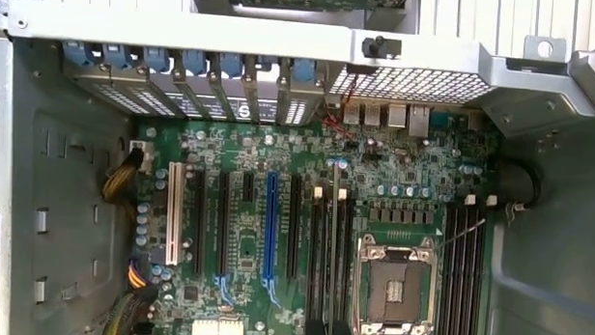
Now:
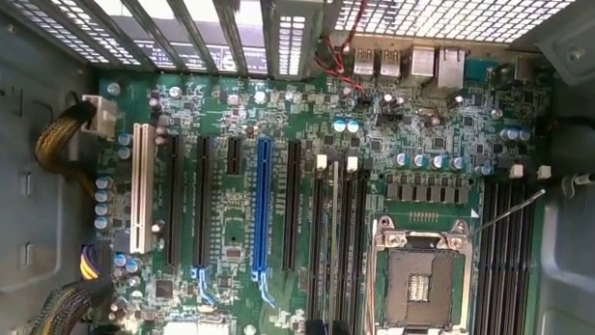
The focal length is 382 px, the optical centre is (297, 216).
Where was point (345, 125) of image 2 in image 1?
[336, 162]
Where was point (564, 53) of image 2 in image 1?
[499, 117]
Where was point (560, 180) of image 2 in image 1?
[504, 206]
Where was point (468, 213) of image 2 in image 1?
[434, 232]
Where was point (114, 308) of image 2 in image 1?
[152, 309]
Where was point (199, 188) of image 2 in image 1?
[220, 212]
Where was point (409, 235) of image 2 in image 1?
[386, 249]
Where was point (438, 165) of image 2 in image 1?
[409, 194]
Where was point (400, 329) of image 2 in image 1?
[380, 324]
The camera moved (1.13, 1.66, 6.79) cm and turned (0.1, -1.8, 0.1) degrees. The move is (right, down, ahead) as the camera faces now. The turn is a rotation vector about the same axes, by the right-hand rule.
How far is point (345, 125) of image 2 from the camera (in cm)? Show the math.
Match in image 1: (336, 162)
Lens distortion: small
Corrected for the turn = (336, 162) rotated by (-0.1, 1.8, -0.1) degrees = (348, 162)
Parallax in y = 162 - 125 = 37 px
Pixels from centre = 162 - 216 = -54 px
Depth = (focal length * move down - pixels from centre * move ahead) / parallax = (382 * 1.66 - (-54) * 6.79) / 37 = (634.12 - (-366.66)) / 37 = 1000.78 / 37 = 27.0 cm
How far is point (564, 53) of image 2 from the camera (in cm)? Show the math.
Match in image 1: (499, 117)
Lens distortion: small
Corrected for the turn = (499, 117) rotated by (-0.1, 1.8, -0.1) degrees = (514, 116)
Parallax in y = 116 - 53 = 63 px
Pixels from centre = 116 - 216 = -100 px
Depth = (focal length * move down - pixels from centre * move ahead) / parallax = (382 * 1.66 - (-100) * 6.79) / 63 = (634.12 - (-679)) / 63 = 1313.12 / 63 = 20.8 cm
